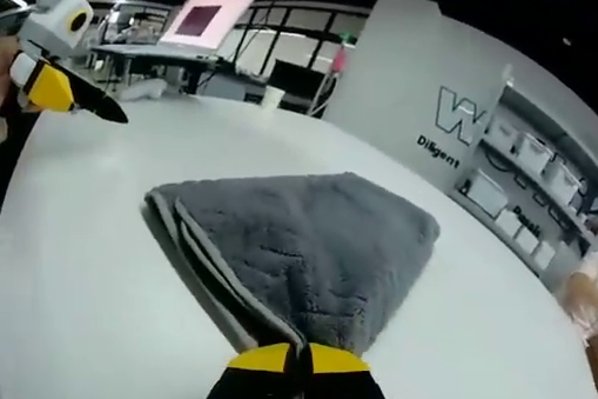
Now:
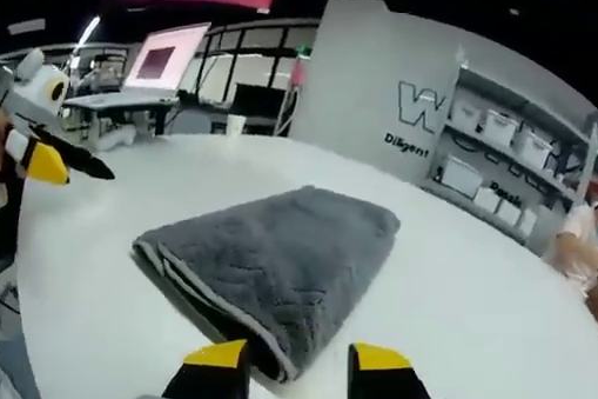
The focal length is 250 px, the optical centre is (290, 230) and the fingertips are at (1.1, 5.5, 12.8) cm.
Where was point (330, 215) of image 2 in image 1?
[372, 208]
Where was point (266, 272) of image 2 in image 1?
[305, 263]
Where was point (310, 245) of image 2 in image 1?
[350, 238]
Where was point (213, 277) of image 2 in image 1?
[239, 258]
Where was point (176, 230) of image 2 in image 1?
[200, 190]
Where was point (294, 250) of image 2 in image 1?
[333, 241]
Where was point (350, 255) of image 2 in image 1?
[391, 259]
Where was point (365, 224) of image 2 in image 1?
[407, 225]
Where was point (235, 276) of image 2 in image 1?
[267, 261]
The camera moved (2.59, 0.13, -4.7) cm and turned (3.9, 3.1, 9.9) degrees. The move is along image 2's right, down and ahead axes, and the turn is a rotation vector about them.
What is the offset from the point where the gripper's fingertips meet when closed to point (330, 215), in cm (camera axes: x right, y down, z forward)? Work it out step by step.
Same point in image 1: (372, 208)
Lens distortion: too large to triangulate
Depth ≈ 34.9 cm
Right of the camera = (x - centre x) × depth / focal length = (330 - 290) × 34.9 / 250 = 5.6 cm
Down from the camera = (y - centre y) × depth / focal length = (215 - 230) × 34.9 / 250 = -2.1 cm
From the fingertips = (right, down, depth) - fingertips = (5.6, -2.1, 34.9) - (1.1, 5.5, 12.8) = (4.5, -7.6, 22.1) cm
Between the fingers? no
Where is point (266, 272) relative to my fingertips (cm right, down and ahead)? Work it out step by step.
Same point in image 1: (305, 263)
Lens distortion: small
With the camera's turn undone = (305, 263) rotated by (-3.9, -3.1, -9.9) degrees = (299, 278)
Parallax in x = 299 - 266 = 33 px
Pixels from centre = 299 - 290 = 9 px
Depth = (focal length × move right - pixels from centre × move ahead) / parallax = (250 × 2.59 - 9 × (-4.7)) / 33 = (647.5 - (-42.3)) / 33 = 689.8 / 33 = 20.9 cm
Right of the camera = (x - centre x) × depth / focal length = (266 - 290) × 20.9 / 250 = -2.0 cm
Down from the camera = (y - centre y) × depth / focal length = (272 - 230) × 20.9 / 250 = 3.5 cm
From the fingertips = (right, down, depth) - fingertips = (-2.0, 3.5, 20.9) - (1.1, 5.5, 12.8) = (-3.1, -2.0, 8.1) cm
Between the fingers? no
